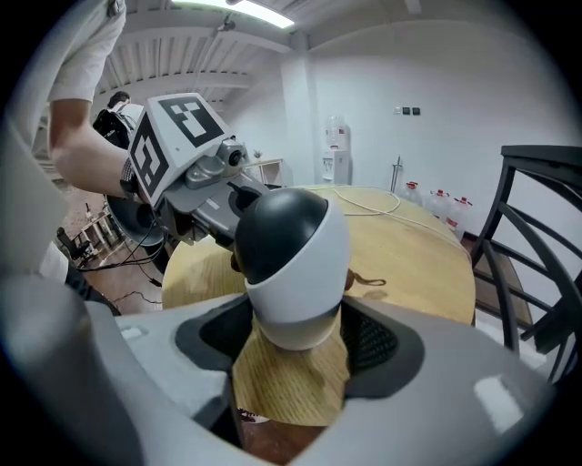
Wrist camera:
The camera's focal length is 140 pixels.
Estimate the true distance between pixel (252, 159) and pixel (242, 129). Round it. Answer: 0.8 meters
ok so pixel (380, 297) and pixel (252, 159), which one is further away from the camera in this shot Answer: Pixel (252, 159)
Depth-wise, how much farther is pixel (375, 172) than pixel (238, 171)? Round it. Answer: 1.4 meters
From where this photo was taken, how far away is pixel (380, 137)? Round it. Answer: 1.3 meters
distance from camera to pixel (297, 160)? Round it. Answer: 2.1 meters
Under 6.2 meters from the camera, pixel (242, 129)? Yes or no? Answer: Yes
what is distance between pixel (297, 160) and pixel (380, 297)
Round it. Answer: 2.3 meters
